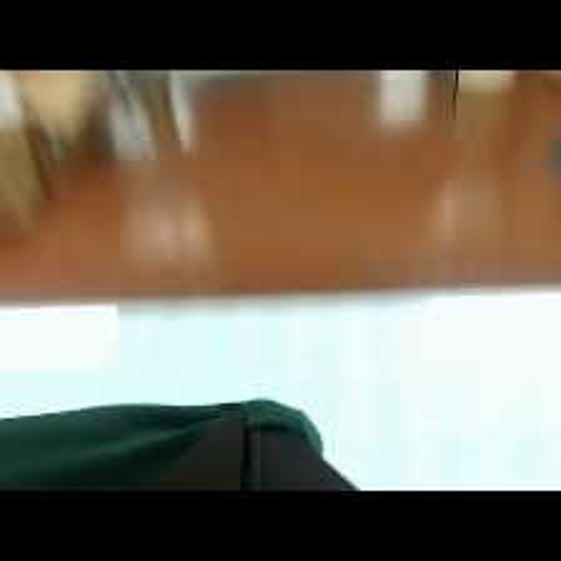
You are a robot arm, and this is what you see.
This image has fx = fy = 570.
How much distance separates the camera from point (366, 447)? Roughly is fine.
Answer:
Point (366, 447) sits about 0.68 m away.
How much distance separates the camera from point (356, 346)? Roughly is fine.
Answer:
Point (356, 346) sits about 0.76 m away.
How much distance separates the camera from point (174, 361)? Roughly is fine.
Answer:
Point (174, 361) sits about 0.80 m away.
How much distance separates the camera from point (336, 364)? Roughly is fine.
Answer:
Point (336, 364) sits about 0.75 m away.
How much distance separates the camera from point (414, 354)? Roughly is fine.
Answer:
Point (414, 354) sits about 0.74 m away.
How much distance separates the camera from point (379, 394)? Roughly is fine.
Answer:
Point (379, 394) sits about 0.72 m away.
